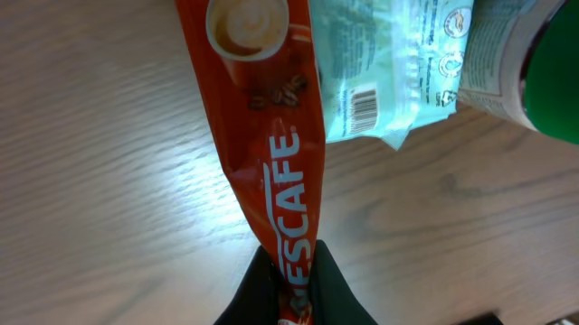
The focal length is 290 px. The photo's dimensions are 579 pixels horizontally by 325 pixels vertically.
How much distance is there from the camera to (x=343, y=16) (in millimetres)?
124

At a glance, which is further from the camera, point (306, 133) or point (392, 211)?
point (392, 211)

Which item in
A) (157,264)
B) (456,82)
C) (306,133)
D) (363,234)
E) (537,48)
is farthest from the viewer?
(363,234)

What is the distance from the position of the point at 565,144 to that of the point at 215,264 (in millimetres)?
272

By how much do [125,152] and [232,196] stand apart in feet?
0.215

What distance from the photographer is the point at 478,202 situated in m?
0.226

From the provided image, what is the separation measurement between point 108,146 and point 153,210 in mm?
46

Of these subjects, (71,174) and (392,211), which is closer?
(71,174)

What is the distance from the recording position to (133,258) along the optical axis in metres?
0.191

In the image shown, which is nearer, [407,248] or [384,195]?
[384,195]

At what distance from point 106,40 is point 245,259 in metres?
0.156

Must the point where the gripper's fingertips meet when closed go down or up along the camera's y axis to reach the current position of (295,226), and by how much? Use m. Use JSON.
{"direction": "up", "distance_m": 0.018}

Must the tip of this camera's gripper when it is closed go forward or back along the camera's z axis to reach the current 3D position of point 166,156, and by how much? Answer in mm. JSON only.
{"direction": "forward", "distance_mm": 70}

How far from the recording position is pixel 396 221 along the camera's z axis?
0.719 feet

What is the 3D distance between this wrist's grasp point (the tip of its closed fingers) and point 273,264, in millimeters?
19

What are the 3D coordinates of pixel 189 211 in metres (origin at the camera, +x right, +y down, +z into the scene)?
(-0.061, 0.032, 0.183)

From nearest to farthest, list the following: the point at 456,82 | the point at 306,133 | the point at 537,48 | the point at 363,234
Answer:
the point at 306,133 → the point at 537,48 → the point at 456,82 → the point at 363,234

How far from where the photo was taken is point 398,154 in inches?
7.58

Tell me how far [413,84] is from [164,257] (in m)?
0.184

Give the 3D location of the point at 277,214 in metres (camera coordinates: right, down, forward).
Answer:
(-0.002, 0.013, 0.074)

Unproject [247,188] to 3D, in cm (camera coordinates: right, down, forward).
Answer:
(-1.0, 0.7, 7.5)

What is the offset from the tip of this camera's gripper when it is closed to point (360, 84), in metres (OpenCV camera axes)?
(0.035, -0.071, 0.042)

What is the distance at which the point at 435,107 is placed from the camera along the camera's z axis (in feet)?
0.496

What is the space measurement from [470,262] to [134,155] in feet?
0.924

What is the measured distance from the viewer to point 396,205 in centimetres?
21.2

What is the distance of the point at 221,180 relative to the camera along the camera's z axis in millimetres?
177

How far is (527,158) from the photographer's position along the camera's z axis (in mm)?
216
